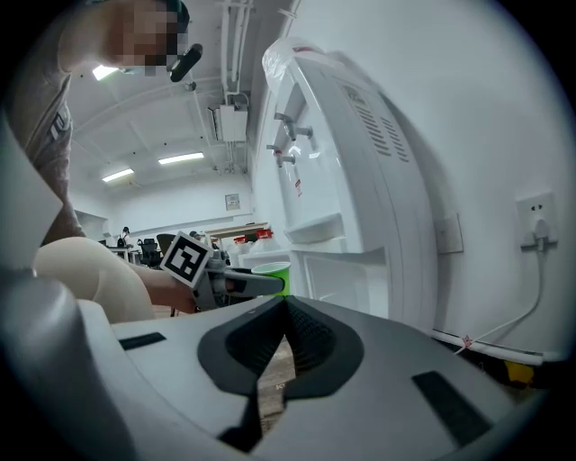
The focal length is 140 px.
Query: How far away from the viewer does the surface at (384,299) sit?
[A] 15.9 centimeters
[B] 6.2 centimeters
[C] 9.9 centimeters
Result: [A] 15.9 centimeters
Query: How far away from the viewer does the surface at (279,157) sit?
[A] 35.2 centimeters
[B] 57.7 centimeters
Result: [A] 35.2 centimeters
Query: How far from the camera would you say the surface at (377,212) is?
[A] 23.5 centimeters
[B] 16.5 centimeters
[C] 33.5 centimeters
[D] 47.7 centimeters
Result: [B] 16.5 centimeters
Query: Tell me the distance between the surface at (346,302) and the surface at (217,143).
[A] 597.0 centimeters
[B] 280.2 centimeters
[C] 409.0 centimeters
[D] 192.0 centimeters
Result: [C] 409.0 centimeters
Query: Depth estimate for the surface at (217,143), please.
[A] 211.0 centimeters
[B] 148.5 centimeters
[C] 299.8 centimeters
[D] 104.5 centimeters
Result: [C] 299.8 centimeters
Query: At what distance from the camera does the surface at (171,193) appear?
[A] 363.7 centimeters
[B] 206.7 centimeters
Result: [A] 363.7 centimeters
